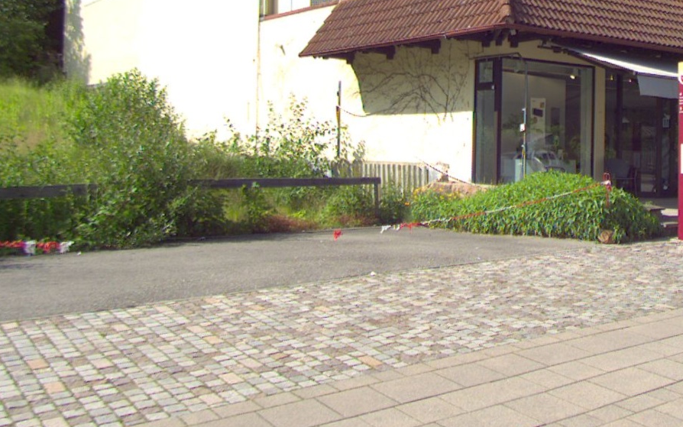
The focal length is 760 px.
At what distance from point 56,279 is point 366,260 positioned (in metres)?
3.23

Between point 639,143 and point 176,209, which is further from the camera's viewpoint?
point 639,143

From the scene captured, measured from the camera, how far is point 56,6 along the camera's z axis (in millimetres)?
35532

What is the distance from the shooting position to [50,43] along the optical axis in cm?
3648

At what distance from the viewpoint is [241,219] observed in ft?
42.2

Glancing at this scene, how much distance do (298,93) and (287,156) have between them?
2561mm

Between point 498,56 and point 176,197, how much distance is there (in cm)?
647

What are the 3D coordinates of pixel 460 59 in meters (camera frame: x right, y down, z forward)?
(2.41, -3.00, 15.01)

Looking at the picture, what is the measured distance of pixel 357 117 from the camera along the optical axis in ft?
58.5

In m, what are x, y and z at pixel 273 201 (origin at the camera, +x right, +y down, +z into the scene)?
(-1.33, -0.26, 15.78)

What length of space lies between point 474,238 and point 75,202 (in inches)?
228

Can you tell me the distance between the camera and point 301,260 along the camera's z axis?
29.7ft

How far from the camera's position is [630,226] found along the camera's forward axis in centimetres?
1068

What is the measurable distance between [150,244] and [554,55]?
855 cm

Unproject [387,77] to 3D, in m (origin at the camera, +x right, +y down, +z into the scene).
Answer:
(1.06, -2.95, 16.93)

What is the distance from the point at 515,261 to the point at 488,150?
7.40m

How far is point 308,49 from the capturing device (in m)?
17.3

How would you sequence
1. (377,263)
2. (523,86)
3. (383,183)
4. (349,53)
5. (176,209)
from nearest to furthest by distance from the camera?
1. (377,263)
2. (176,209)
3. (383,183)
4. (523,86)
5. (349,53)

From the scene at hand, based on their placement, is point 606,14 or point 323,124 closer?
point 606,14

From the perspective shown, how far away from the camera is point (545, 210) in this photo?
10944 mm

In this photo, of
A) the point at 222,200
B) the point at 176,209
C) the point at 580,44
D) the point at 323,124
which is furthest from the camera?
the point at 323,124

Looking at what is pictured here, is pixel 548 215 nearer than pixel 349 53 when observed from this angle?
Yes

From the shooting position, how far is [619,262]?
28.6 ft
